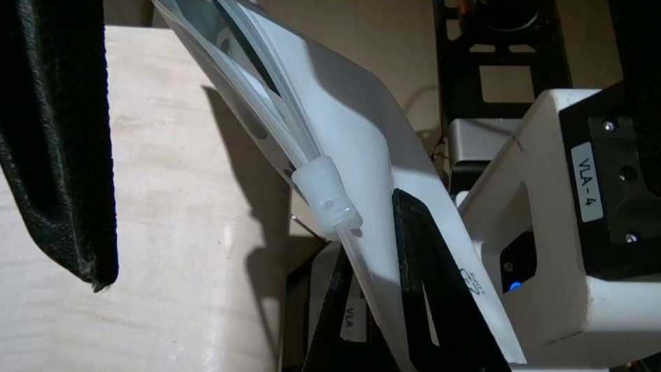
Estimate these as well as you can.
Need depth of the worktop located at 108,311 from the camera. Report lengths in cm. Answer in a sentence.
The estimated depth of the worktop located at 108,311 from the camera is 27.8 cm.
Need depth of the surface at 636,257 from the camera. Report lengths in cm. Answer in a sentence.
The estimated depth of the surface at 636,257 from the camera is 19.1 cm.
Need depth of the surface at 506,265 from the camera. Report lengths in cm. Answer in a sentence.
The estimated depth of the surface at 506,265 from the camera is 44.7 cm.
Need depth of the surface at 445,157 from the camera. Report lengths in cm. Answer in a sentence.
The estimated depth of the surface at 445,157 from the camera is 51.4 cm.
